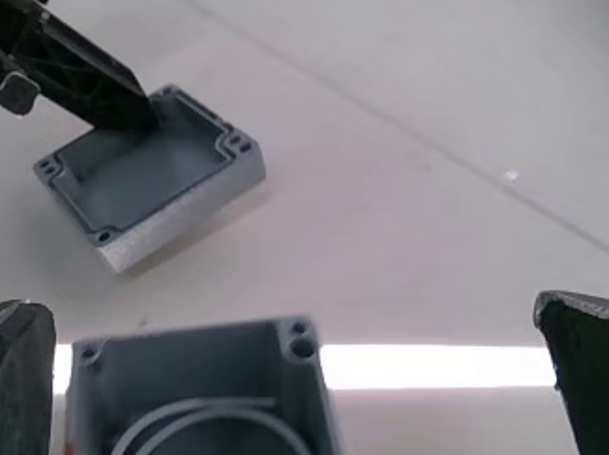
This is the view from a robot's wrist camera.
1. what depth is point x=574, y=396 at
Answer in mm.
96 millimetres
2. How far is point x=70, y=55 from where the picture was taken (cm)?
27.1 centimetres
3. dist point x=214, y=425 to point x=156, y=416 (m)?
0.019 metres
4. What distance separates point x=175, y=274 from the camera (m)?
0.282 metres
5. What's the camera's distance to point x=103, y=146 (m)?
0.300 metres
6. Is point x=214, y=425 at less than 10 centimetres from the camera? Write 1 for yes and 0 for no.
0
